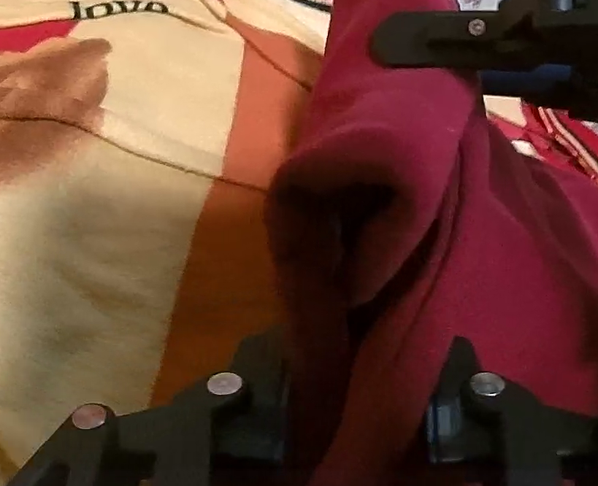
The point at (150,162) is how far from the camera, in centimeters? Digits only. 14.9
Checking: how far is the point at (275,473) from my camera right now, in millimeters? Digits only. 79
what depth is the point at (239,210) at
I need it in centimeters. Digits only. 15.9
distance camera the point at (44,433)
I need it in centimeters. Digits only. 8.9
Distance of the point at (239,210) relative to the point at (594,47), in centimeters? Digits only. 12.3
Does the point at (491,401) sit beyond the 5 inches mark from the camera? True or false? False.
